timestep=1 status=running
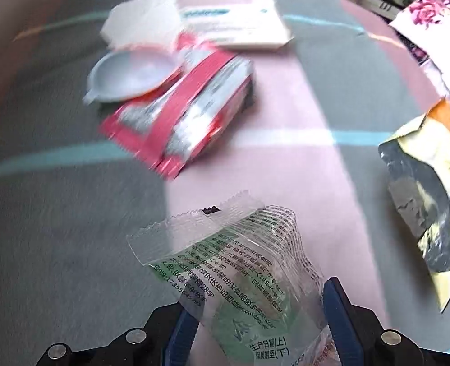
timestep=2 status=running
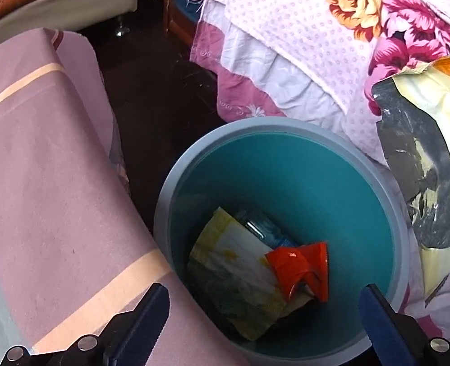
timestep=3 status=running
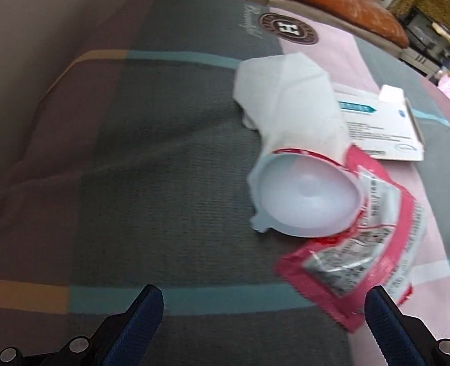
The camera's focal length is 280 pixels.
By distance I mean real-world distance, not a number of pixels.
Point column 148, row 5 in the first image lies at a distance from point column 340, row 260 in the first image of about 28.3 centimeters.
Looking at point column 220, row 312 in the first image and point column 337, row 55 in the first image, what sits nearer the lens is point column 220, row 312 in the first image.
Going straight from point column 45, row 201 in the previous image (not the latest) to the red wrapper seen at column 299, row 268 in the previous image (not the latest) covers 25.7 centimeters.
